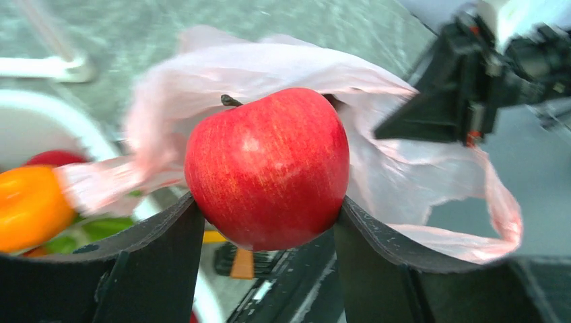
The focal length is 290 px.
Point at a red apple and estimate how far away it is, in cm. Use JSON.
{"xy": [266, 161], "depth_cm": 10.7}
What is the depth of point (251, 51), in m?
0.250
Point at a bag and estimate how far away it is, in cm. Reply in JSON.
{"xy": [411, 175], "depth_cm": 32.8}
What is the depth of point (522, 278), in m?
0.035
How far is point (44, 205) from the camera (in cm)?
24.9
